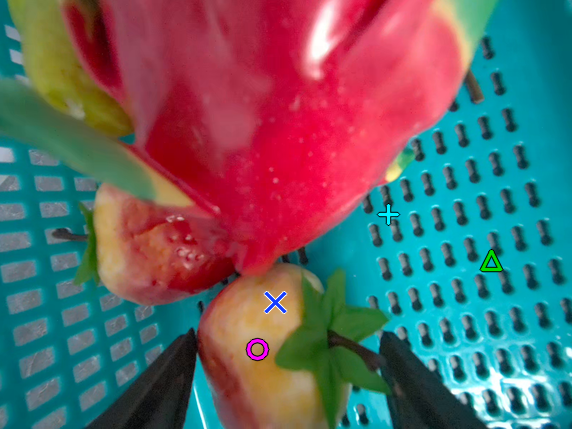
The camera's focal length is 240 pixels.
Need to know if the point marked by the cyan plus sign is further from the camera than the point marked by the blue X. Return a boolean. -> True
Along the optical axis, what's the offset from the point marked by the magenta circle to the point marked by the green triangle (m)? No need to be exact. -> 0.03 meters.
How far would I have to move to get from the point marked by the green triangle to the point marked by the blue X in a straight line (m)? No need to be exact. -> 0.09 meters.
